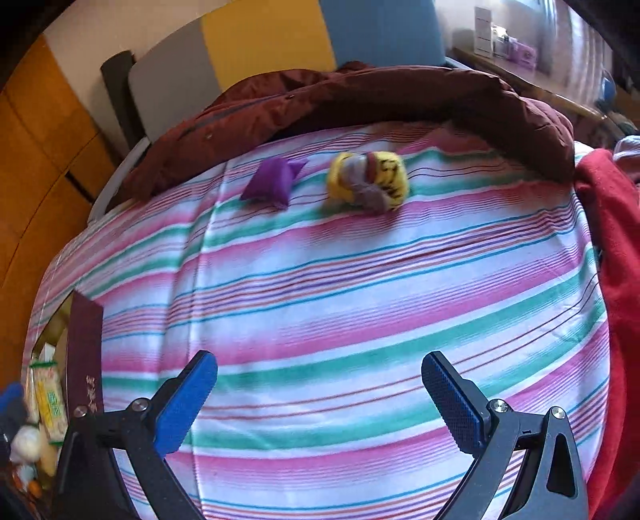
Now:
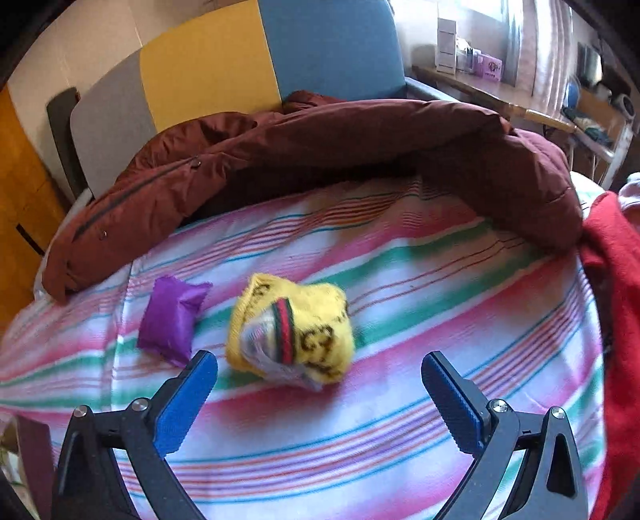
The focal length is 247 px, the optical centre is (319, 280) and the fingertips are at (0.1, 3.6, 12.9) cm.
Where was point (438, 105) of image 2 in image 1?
[459, 70]
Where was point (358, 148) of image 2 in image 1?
[407, 95]
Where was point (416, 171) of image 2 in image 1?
[448, 116]
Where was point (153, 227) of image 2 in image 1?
[253, 134]
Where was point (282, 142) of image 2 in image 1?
[357, 86]
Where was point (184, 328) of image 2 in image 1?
[287, 183]
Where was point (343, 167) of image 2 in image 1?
[396, 108]
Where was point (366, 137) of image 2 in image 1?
[413, 88]
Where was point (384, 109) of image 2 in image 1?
[425, 71]
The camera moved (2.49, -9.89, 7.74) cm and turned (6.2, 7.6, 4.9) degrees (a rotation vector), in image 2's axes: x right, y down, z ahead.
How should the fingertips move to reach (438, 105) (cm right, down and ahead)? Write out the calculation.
In image 1: (459, 70)
Lens distortion: too large to triangulate
Estimated depth ≈ 13.5 cm
Right of the camera ≈ 9.0 cm
Down from the camera ≈ -13.3 cm
Offset = (right, down, depth) - fingertips = (9.0, -13.3, 13.5) - (0.1, 3.6, 12.9) = (8.9, -16.9, 0.6) cm
Between the fingers? no
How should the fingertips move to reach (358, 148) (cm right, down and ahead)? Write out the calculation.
In image 1: (407, 95)
Lens distortion: too large to triangulate
Estimated depth ≈ 17.8 cm
Right of the camera ≈ 3.2 cm
Down from the camera ≈ -10.7 cm
Offset = (right, down, depth) - fingertips = (3.2, -10.7, 17.8) - (0.1, 3.6, 12.9) = (3.1, -14.3, 4.9) cm
Between the fingers? no
